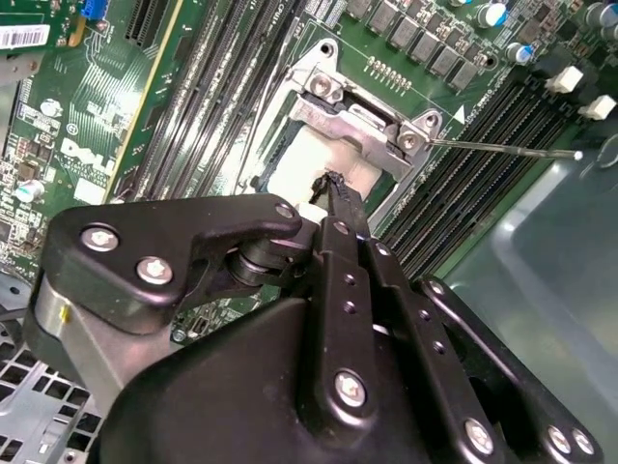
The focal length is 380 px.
The thin metal socket lever seen at x=502, y=147 — depth?
around 13.1 cm
point x=31, y=167 vs point x=248, y=219, which is further away
point x=31, y=167
If you measured straight from point x=31, y=167 to the thin metal socket lever seen at x=502, y=147 with a ruler, what would you get?
around 20.5 cm
I want to know how far point x=45, y=104 is from the camera.
around 16.7 cm
Find which of point x=612, y=318 and point x=258, y=117 lies farther from the camera.
point x=258, y=117
If I'm looking through this camera, how far away is point x=138, y=137?
around 15.4 cm
